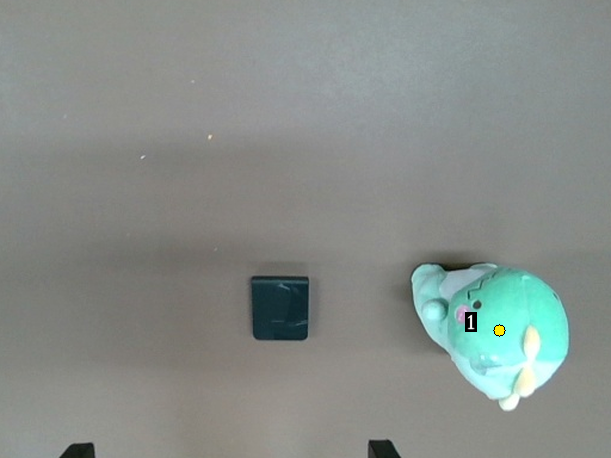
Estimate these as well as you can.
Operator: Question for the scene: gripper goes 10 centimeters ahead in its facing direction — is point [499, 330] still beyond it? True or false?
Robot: true
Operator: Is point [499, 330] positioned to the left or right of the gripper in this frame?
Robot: right
